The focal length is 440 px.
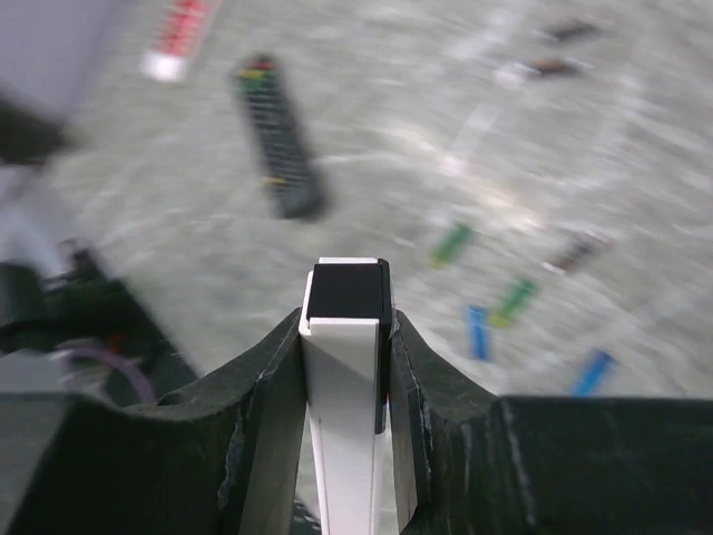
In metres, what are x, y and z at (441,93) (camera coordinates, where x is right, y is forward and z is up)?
(0.067, 0.381, 0.150)

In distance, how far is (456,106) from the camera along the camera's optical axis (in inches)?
14.76

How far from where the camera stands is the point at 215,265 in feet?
1.582

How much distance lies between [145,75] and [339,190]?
337mm

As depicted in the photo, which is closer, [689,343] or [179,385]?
[689,343]

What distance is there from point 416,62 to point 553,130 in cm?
13.8

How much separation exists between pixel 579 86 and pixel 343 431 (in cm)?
32.0

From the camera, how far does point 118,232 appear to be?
1.830 ft

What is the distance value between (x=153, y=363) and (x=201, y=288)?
113mm

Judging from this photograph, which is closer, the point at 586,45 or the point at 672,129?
the point at 672,129

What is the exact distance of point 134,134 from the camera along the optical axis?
55.7cm

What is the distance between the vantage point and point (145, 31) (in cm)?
56.1

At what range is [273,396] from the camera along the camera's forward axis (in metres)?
0.084

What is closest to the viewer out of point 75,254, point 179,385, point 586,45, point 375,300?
point 375,300

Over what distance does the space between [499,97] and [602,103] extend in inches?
3.02

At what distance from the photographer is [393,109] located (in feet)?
1.312

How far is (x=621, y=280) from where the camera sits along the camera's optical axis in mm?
313

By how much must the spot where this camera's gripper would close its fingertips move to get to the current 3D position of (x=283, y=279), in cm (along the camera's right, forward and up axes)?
(-7.6, 29.2, 0.4)

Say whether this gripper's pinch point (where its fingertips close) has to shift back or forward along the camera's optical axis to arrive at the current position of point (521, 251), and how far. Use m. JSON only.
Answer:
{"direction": "forward", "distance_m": 0.195}

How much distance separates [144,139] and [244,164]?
173 millimetres

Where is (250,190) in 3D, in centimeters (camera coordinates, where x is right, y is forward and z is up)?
(-12.2, 46.7, 8.0)

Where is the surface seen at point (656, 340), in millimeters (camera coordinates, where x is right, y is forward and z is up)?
(203, 301, -52)

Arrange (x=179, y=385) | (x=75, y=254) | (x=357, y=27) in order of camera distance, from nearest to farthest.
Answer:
1. (x=357, y=27)
2. (x=179, y=385)
3. (x=75, y=254)

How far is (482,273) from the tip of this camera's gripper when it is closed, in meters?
0.231

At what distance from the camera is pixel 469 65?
372mm

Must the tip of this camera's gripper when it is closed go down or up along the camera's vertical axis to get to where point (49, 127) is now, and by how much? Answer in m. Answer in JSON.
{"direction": "up", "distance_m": 0.088}

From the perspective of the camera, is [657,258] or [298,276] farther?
[298,276]
